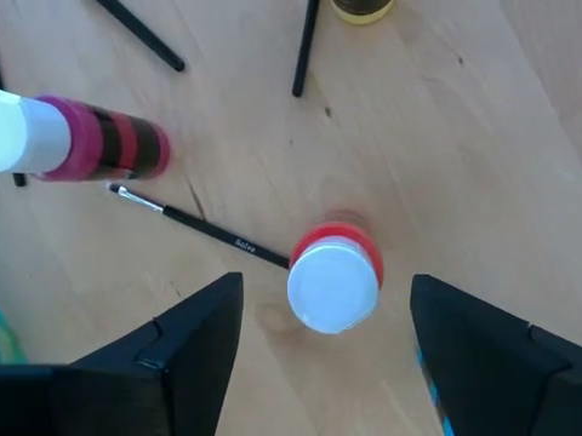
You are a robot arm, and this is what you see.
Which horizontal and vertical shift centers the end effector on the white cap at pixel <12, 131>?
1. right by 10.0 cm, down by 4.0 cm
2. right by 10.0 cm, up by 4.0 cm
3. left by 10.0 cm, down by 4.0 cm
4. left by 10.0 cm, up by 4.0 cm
4. left by 10.0 cm, up by 4.0 cm
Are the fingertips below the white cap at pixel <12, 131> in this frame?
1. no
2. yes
2. yes
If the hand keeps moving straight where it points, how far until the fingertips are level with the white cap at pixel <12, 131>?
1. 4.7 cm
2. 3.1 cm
2. 3.1 cm
